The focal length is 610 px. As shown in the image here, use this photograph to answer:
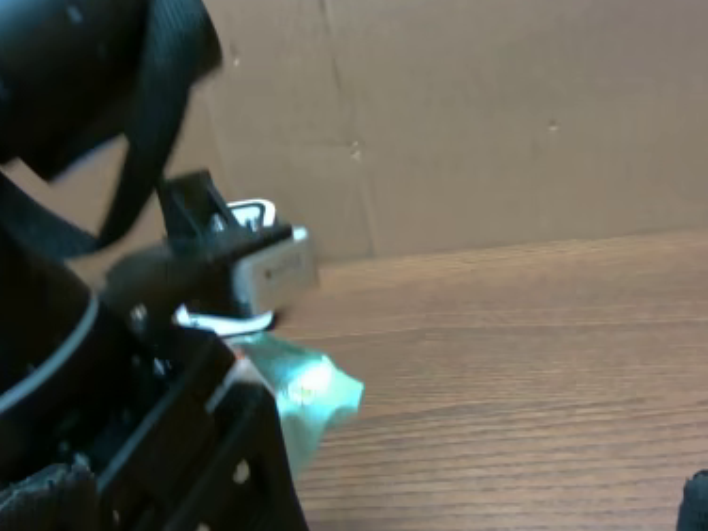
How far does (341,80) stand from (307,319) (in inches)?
9.02

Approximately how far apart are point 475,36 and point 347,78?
125 mm

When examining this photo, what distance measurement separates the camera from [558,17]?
1.686 feet

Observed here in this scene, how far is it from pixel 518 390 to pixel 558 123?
27.2cm

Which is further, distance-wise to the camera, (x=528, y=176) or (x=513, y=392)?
(x=528, y=176)

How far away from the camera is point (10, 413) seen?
160 millimetres

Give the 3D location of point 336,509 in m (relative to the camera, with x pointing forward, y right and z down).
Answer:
(0.344, -0.010, 0.138)

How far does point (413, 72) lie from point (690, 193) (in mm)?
281

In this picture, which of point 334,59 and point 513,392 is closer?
point 513,392

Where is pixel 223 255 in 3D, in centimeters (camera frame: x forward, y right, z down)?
(21.1, -4.4, -0.3)

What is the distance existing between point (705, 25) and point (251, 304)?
47.3 cm

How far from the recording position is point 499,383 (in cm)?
41.6

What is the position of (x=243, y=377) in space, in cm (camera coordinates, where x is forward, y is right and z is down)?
(20.6, -3.6, 3.7)

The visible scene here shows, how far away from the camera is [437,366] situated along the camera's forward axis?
0.45 metres

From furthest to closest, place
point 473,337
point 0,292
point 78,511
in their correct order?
point 473,337 > point 0,292 > point 78,511

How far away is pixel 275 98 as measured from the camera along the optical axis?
0.61 m

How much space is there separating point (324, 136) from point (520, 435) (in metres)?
0.37

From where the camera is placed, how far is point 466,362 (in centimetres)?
44.7

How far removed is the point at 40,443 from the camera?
167 mm

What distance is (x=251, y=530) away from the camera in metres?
0.21

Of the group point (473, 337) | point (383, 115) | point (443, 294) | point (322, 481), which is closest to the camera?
point (322, 481)

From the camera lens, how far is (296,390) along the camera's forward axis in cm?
24.0
